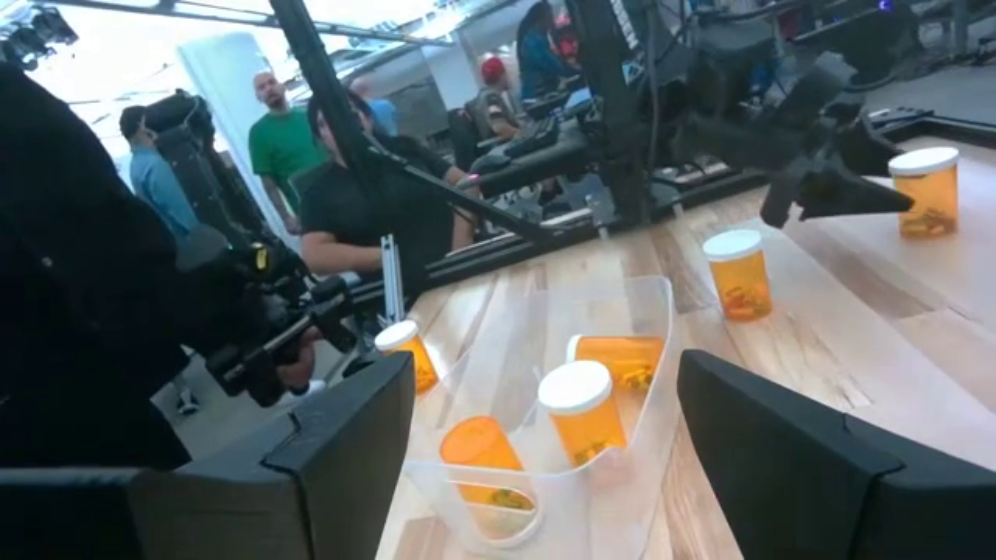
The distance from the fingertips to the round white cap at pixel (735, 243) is 350 millimetres.
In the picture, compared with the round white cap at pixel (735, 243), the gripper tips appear lower.
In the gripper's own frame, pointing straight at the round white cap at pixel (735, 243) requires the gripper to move down.
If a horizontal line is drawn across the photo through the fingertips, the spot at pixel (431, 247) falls above it.
